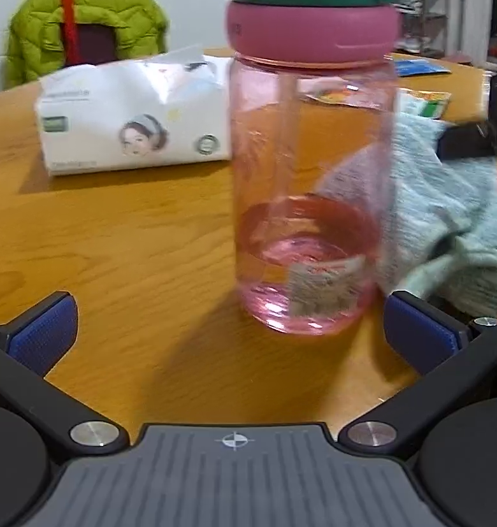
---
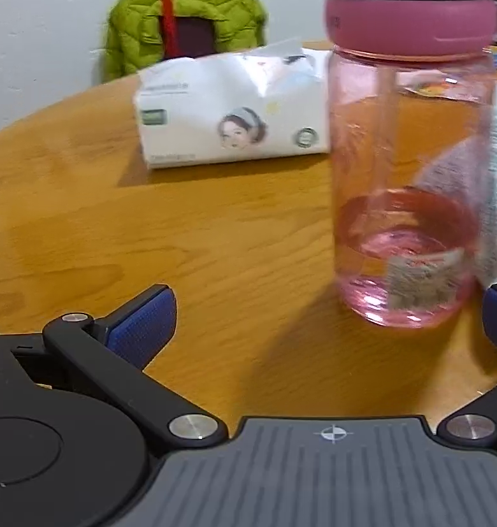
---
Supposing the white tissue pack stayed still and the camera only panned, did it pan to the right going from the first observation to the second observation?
no

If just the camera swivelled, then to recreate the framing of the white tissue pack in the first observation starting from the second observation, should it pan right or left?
right

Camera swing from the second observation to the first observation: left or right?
right

